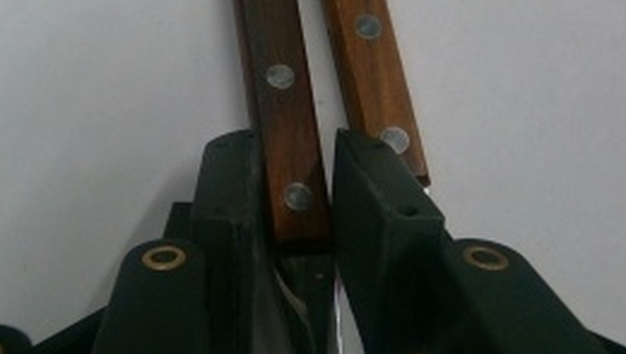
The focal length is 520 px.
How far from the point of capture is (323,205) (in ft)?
0.304

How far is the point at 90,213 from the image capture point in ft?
0.351

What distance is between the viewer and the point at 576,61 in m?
0.138

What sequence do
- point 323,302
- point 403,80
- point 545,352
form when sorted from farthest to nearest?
point 403,80
point 323,302
point 545,352

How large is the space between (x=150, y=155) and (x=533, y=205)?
8.6cm

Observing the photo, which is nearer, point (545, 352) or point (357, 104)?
point (545, 352)

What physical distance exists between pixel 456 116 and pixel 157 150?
0.070 meters

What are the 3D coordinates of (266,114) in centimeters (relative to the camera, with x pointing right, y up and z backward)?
(-0.9, 1.2, -9.5)

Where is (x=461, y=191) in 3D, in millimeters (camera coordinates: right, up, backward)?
(33, -3, -122)

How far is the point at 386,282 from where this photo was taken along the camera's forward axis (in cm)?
7.5

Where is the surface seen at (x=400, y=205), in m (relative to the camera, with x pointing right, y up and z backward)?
(0.012, -0.004, -0.075)

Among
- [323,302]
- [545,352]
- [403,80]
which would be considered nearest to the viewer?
[545,352]

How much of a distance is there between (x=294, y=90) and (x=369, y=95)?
18 millimetres

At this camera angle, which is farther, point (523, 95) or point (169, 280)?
point (523, 95)

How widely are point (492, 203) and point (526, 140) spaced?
0.061 feet

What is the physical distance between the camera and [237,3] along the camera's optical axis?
0.384ft

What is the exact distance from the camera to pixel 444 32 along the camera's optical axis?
13.5 centimetres

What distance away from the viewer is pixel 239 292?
0.071m

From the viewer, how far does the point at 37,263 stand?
10.2cm

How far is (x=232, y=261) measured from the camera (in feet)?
0.231

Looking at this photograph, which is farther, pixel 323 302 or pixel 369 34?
pixel 369 34

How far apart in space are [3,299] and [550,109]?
130mm
